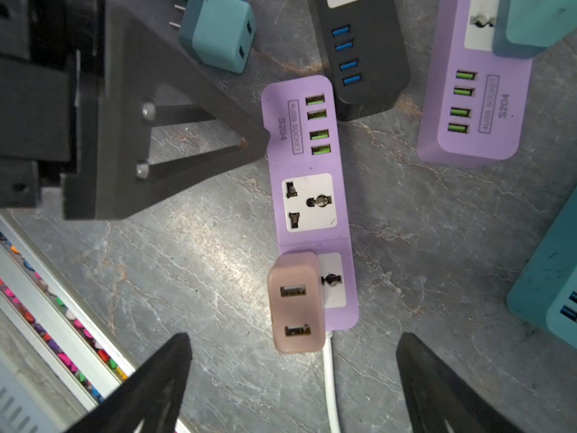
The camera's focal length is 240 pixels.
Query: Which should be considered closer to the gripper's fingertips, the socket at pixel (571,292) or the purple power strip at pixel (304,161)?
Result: purple power strip
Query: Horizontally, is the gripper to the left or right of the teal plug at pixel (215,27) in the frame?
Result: right
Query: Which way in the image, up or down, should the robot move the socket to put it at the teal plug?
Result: up
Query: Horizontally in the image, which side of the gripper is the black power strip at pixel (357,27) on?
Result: right
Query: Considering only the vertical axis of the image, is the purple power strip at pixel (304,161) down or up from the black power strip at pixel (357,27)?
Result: down
